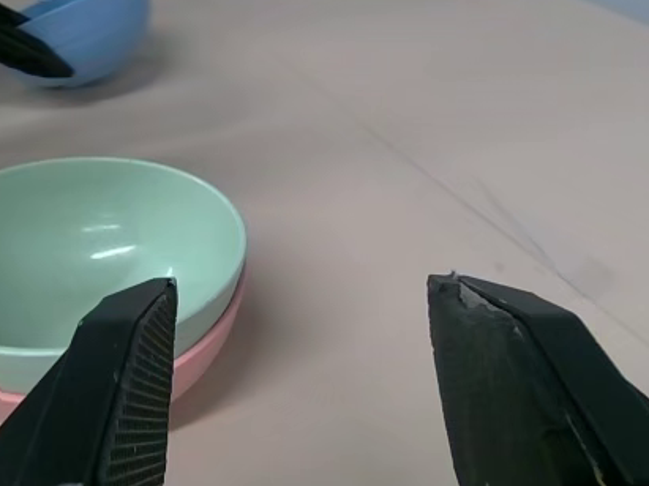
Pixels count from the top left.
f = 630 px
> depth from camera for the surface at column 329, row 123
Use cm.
46.4cm
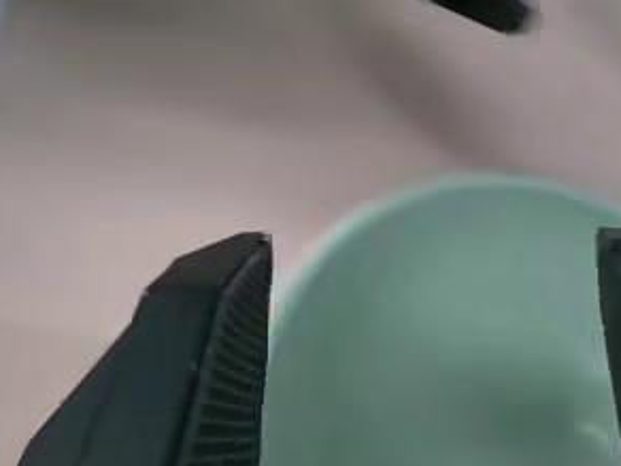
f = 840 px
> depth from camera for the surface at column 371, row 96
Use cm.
26.7cm
